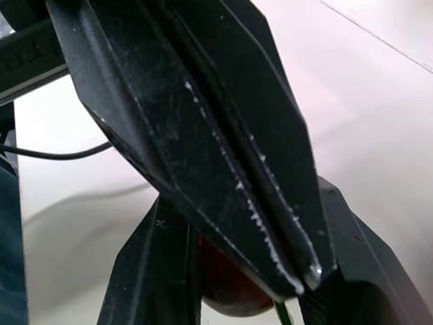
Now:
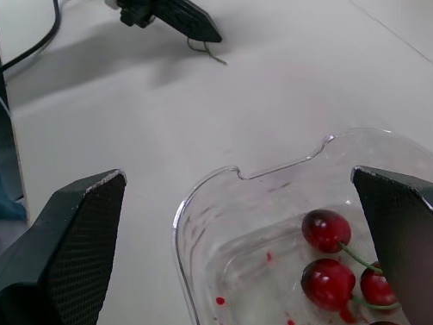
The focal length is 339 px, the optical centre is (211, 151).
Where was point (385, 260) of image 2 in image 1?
on the gripper
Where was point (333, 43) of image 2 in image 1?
[392, 121]
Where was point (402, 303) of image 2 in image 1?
on the gripper
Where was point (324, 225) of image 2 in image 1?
out of view
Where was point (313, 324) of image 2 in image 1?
out of view
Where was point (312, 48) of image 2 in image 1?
[364, 132]
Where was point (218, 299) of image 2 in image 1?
out of view
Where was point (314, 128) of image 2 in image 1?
hidden
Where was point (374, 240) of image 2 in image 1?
on the gripper
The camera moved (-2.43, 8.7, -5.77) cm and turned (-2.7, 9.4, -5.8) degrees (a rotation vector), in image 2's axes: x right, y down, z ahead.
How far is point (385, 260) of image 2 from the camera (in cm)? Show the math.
Match in image 1: it moves with the camera, so can't triangulate
Depth ~ 8.4 cm
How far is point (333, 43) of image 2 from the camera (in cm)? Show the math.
Match in image 1: (392, 121)
Lens distortion: small
Without the rotation = (392, 121) rotated by (2.7, -9.4, 5.8) degrees = (329, 122)
Parallax in y = 122 - 43 = 79 px
Pixels from centre = 122 - 151 = -29 px
Depth = (focal length * move down - pixels from centre * move ahead) / parallax = (339 * 8.7 - (-29) * (-5.77)) / 79 = (2949.3 - 167.33) / 79 = 2781.97 / 79 = 35.2 cm
